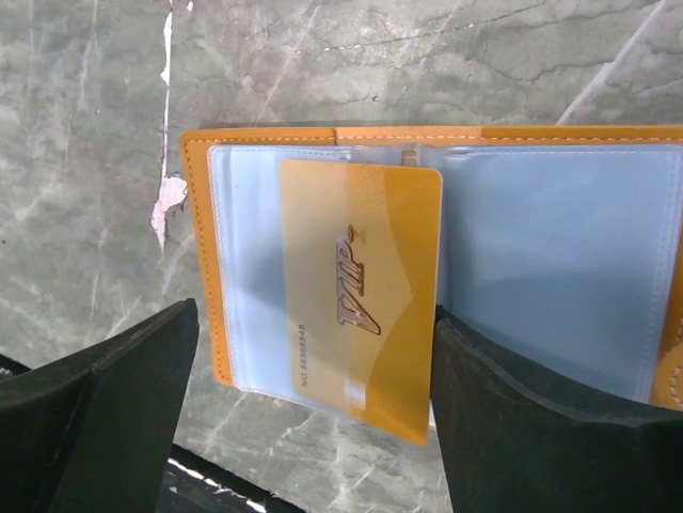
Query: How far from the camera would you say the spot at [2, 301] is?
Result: 10in
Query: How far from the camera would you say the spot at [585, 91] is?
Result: 5in
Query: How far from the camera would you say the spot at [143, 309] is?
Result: 8in
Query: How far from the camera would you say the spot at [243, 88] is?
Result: 6in
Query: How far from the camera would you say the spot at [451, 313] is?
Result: 6in
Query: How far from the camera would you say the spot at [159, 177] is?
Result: 7in
